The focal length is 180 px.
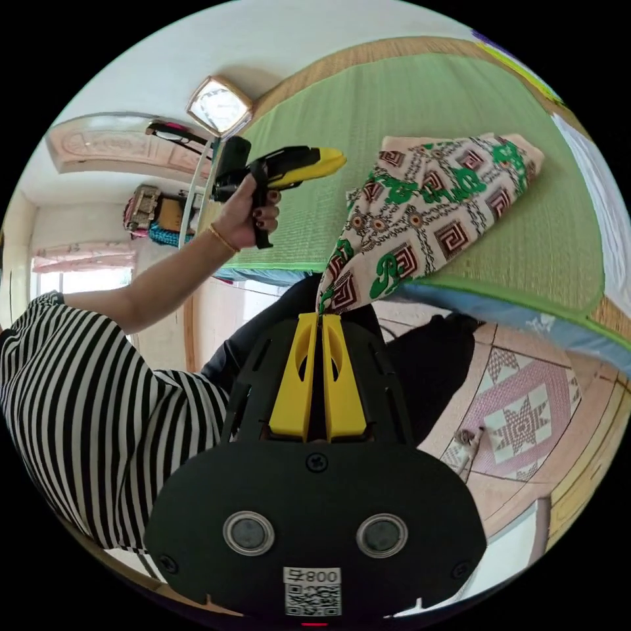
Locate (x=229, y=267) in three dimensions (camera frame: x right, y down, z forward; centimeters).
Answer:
(-27.2, -16.3, 51.4)

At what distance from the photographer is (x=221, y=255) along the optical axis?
233 millimetres

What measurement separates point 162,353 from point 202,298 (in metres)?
1.196

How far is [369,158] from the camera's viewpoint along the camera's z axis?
23.1cm

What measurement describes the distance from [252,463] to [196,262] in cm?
26.3

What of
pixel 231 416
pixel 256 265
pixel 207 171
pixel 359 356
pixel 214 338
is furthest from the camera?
pixel 214 338

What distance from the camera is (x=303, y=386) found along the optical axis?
73 millimetres

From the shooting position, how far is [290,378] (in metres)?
0.076

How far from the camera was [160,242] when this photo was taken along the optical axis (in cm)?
183.7

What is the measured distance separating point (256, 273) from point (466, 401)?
842 millimetres

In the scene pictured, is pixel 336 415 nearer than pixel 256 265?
Yes

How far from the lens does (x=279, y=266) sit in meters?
0.350

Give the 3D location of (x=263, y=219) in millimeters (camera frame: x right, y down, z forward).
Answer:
(-73, -135, 222)

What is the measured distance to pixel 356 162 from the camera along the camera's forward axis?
0.247 metres

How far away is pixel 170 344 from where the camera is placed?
2349 millimetres

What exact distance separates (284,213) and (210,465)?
416 mm

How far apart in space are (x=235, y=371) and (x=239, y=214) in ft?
0.786

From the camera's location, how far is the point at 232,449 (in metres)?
0.045

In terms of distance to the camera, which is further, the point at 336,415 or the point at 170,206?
the point at 170,206

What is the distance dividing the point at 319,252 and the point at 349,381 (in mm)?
258

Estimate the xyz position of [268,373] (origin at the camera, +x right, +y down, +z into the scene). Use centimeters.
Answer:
(-2.2, 2.3, 7.7)

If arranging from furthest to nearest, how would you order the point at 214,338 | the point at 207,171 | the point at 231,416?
the point at 214,338 > the point at 207,171 > the point at 231,416
